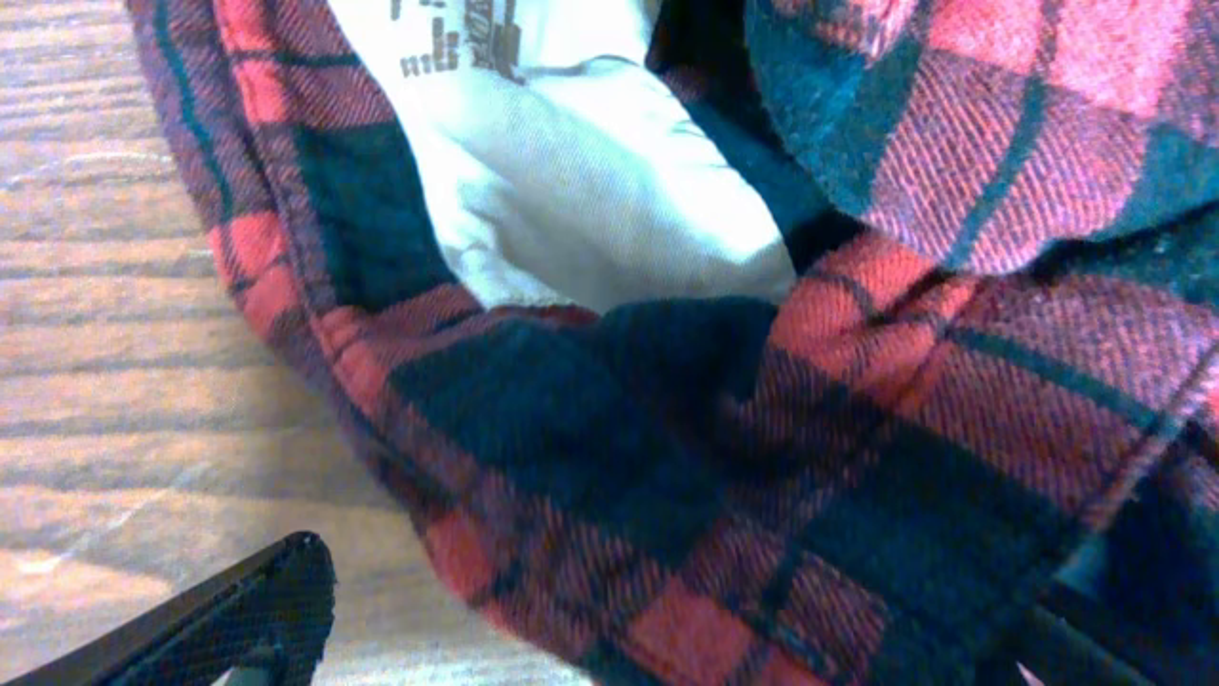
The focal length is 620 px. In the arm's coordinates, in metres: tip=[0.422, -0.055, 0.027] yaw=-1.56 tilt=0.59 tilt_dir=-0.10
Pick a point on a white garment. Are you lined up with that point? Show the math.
White garment: pixel (595, 210)
Going straight down, the gripper lands at: (608, 563)
Error right in the picture ≈ -0.002 m
Error up in the picture ≈ 0.058 m
Picture right, in the arm's axes = (cos(yaw), sin(yaw)) = (cos(-1.56), sin(-1.56)) = (0.011, -1.000)
Picture up, in the arm's axes = (-sin(yaw), cos(yaw)) = (1.000, 0.011)
Move = error right × picture right + error up × picture up = -0.002 × (0.011, -1.000) + 0.058 × (1.000, 0.011) = (0.058, 0.003) m
Goal = tip + move = (0.422, -0.055) + (0.058, 0.003) = (0.480, -0.052) m
Length of the move = √(0.058² + 0.003²) = 0.058 m
Lined up (within 0.02 m)? 0.058 ≥ 0.02, so no
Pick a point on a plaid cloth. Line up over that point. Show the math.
Plaid cloth: pixel (743, 492)
Going straight down, the gripper lands at: (608, 563)
Error right in the picture ≈ 0.017 m
Error up in the picture ≈ 0.012 m
Picture right, in the arm's axes = (cos(yaw), sin(yaw)) = (cos(-1.56), sin(-1.56)) = (0.011, -1.000)
Picture up, in the arm's axes = (-sin(yaw), cos(yaw)) = (1.000, 0.011)
Move = error right × picture right + error up × picture up = 0.017 × (0.011, -1.000) + 0.012 × (1.000, 0.011) = (0.012, -0.017) m
Goal = tip + move = (0.422, -0.055) + (0.012, -0.017) = (0.434, -0.072) m
Length of the move = √(0.012² + (-0.017)²) = 0.021 m
Lined up before the move (within 0.02 m)? 0.021 ≥ 0.02, so no
